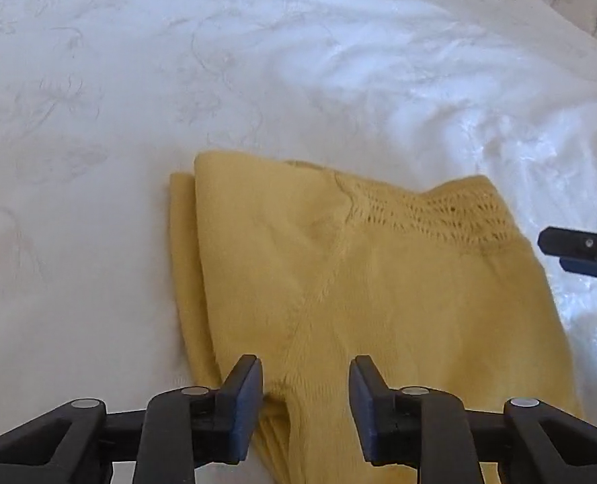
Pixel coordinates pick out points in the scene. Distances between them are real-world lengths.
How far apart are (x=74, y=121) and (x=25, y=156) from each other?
0.050 metres

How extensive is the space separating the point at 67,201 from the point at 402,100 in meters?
0.371

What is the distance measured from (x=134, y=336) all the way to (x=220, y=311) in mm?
44

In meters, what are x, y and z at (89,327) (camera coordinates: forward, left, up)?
(0.216, 0.097, -0.040)

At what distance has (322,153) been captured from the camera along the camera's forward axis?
384 millimetres

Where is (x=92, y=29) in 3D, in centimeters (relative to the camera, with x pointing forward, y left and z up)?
(41.0, 19.2, 19.9)

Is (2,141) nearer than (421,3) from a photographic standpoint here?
Yes

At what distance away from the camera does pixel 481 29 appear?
2.533 ft

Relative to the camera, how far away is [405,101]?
0.511 meters

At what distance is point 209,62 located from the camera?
43.3 centimetres

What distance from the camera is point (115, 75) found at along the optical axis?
37.0 centimetres

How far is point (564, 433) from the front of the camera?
0.080 m

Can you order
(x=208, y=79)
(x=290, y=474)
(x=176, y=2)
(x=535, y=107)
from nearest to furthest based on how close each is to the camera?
(x=290, y=474) → (x=208, y=79) → (x=176, y=2) → (x=535, y=107)

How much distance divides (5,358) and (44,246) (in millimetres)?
67

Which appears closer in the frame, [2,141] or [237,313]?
[237,313]

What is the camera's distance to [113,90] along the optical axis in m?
0.353

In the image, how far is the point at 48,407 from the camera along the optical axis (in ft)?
0.603

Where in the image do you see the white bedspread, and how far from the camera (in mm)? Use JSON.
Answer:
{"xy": [45, 75], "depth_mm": 339}

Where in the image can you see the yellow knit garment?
(368,290)
